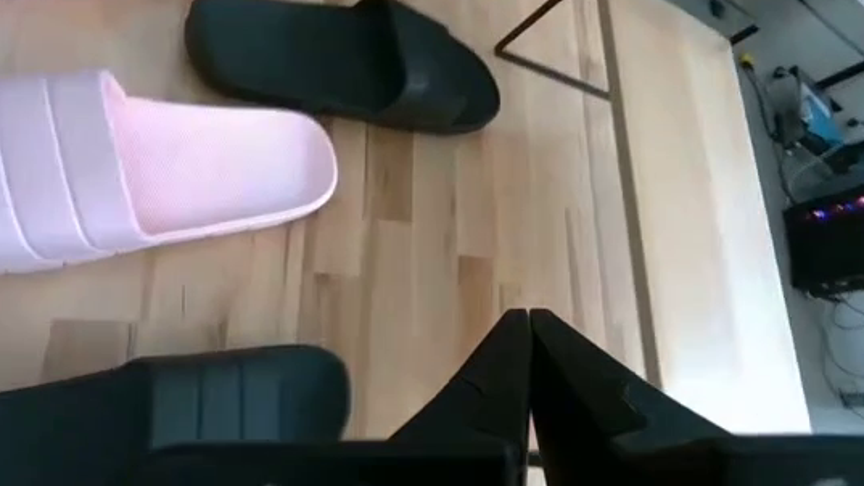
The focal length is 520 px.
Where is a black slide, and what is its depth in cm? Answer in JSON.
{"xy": [362, 61], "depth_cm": 41.1}
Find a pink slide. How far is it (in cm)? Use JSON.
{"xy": [105, 174], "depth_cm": 26.1}
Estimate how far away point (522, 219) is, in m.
0.510
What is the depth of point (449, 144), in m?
0.480
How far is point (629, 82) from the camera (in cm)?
41.5
